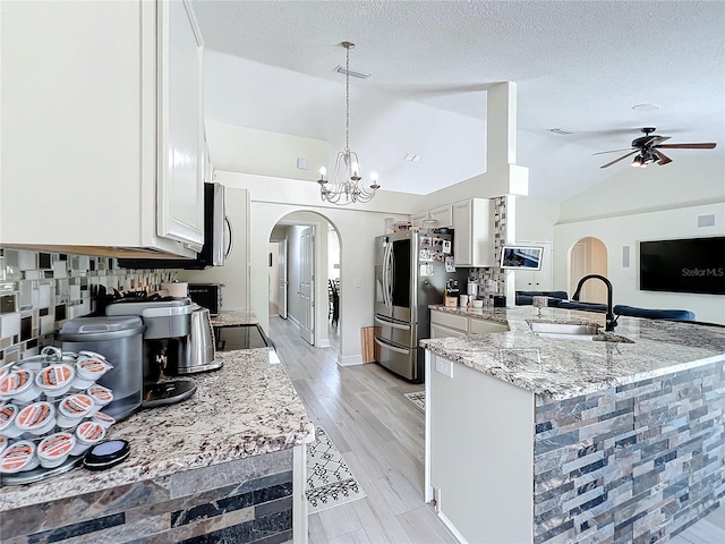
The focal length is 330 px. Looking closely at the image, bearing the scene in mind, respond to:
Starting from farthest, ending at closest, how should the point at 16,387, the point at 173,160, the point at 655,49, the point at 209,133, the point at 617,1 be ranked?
1. the point at 209,133
2. the point at 655,49
3. the point at 617,1
4. the point at 173,160
5. the point at 16,387

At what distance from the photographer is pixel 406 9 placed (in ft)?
7.54

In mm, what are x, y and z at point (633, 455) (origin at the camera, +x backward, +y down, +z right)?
(-1431, 798, 1183)

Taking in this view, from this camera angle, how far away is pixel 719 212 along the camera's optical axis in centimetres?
535

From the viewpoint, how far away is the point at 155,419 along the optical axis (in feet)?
2.99

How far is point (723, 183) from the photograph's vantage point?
214 inches

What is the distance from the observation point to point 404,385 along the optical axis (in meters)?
3.79

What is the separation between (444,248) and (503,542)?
2.92 meters

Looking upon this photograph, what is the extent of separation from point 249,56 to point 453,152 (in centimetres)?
343

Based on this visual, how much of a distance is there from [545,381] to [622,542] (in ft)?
2.92

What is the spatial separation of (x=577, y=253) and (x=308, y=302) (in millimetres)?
7401

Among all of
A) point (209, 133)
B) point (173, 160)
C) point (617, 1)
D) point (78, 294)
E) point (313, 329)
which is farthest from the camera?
point (313, 329)

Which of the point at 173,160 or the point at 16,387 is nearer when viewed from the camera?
the point at 16,387

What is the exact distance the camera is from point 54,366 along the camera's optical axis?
69 cm

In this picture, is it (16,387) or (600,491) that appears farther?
(600,491)

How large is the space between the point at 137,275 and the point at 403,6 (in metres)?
2.52

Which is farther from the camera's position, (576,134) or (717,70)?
(576,134)

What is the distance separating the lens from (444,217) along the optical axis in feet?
13.4

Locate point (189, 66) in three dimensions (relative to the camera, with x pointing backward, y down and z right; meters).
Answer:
(-1.06, -0.66, -0.56)

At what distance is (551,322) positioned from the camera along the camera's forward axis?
2555 millimetres

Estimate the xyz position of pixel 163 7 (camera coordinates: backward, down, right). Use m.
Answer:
(-0.78, -0.63, -0.47)

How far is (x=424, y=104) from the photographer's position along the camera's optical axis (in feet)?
13.4

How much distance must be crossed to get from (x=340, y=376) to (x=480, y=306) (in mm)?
1894
